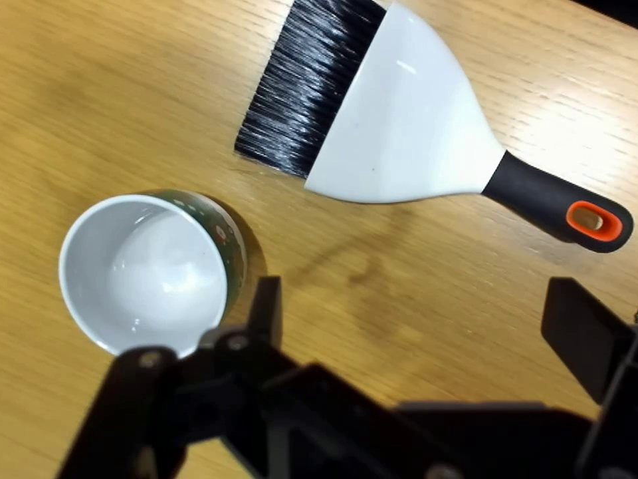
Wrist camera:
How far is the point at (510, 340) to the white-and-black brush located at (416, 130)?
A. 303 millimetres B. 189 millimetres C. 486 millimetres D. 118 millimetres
B
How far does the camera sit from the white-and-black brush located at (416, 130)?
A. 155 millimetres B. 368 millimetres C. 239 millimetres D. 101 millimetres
B
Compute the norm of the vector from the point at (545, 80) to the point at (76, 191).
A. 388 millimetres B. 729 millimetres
A
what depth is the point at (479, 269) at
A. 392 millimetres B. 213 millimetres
A
